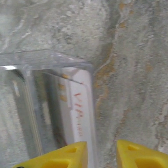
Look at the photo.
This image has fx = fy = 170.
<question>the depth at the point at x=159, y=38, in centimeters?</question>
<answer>15 cm</answer>
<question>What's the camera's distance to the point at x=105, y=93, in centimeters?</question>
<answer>16 cm</answer>
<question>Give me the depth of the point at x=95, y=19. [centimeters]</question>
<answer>14 cm</answer>
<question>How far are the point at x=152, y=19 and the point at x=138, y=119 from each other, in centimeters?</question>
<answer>10 cm</answer>
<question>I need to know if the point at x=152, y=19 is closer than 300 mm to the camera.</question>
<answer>Yep</answer>
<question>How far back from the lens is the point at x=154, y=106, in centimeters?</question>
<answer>18 cm</answer>
